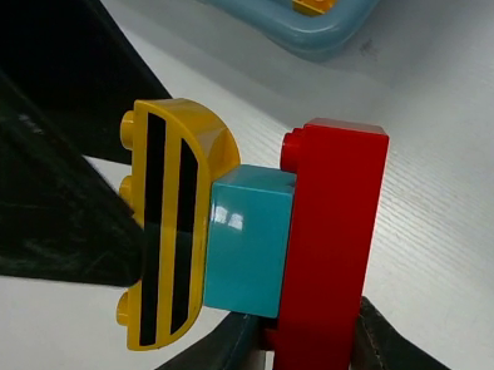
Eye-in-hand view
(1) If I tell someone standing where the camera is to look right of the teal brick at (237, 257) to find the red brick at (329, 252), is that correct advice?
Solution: Yes
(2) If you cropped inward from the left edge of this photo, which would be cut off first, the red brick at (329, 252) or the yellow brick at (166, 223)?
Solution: The yellow brick
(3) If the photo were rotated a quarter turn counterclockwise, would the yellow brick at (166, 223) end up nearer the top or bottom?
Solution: Bottom
